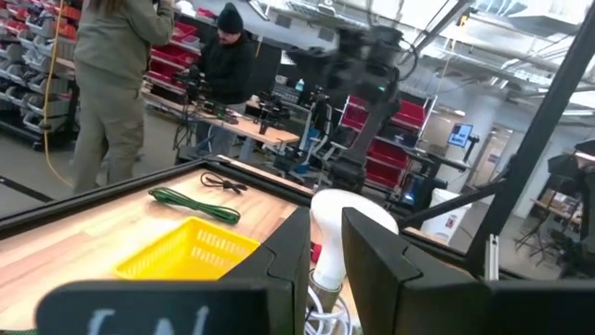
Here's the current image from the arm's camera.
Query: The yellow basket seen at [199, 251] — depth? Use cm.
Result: 40.6
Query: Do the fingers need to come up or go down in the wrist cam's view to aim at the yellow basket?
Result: down
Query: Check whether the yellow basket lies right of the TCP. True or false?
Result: False
